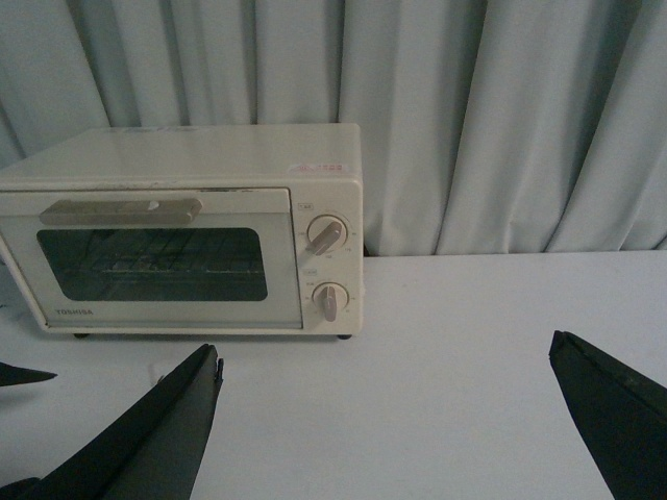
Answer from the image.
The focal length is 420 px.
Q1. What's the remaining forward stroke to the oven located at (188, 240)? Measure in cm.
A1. 28.2 cm

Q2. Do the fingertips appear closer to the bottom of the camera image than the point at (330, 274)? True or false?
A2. True

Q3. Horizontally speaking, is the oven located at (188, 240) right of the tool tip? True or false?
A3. False

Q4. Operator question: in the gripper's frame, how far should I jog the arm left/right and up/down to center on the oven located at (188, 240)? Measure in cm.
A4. Left 15.1 cm; down 12.0 cm

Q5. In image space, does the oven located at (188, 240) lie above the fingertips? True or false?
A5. True

